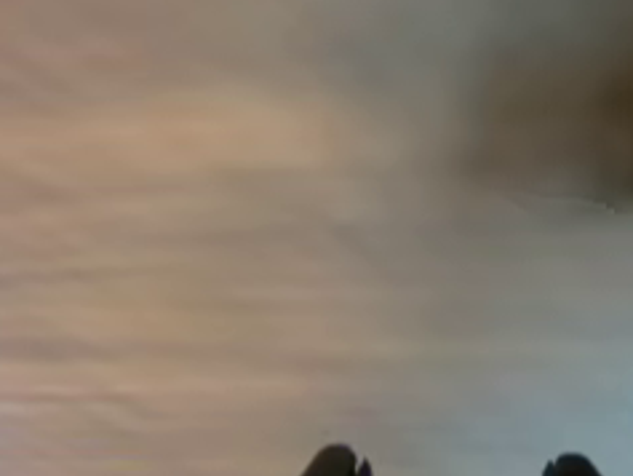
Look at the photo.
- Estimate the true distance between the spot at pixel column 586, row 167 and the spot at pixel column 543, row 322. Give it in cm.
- In the real scene, the spot at pixel column 586, row 167 and the spot at pixel column 543, row 322 are separated by 2.6 centimeters, point to point.
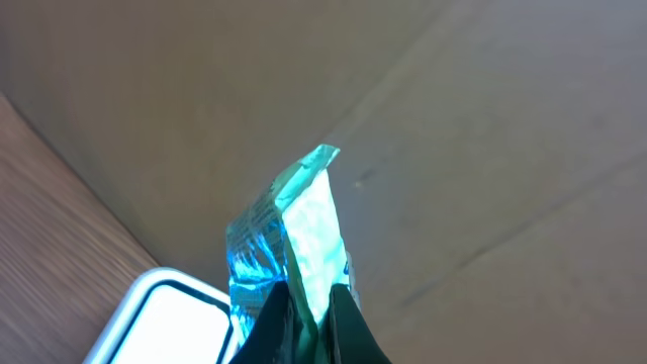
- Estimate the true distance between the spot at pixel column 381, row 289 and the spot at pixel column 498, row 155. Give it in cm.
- In the real scene, the spot at pixel column 381, row 289 and the spot at pixel column 498, row 155 are separated by 14.0 centimeters, point to point.
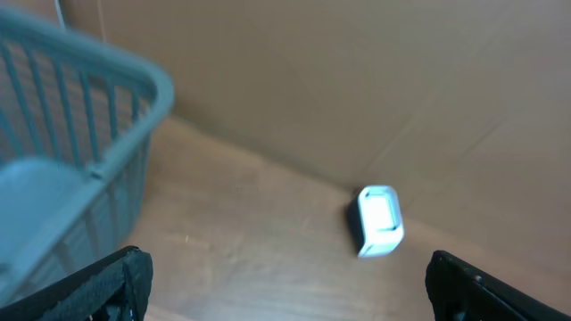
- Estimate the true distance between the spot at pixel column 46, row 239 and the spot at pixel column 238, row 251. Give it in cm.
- In the real scene, the spot at pixel column 46, row 239 and the spot at pixel column 238, row 251 are separated by 34.2 centimeters, point to point.
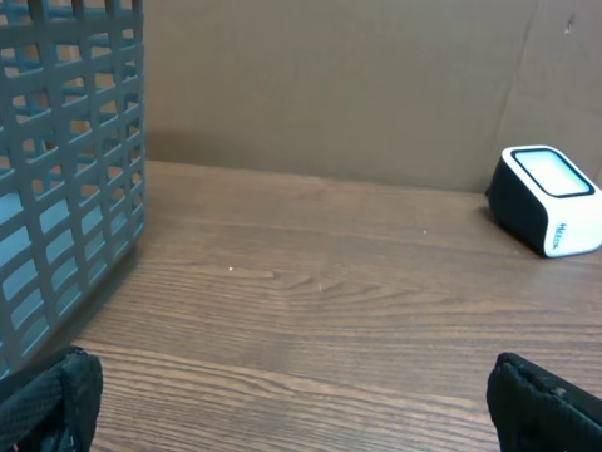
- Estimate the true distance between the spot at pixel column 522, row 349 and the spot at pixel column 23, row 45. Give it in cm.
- In the real scene, the spot at pixel column 522, row 349 and the spot at pixel column 23, row 45 are separated by 39.6 centimeters, point to point.
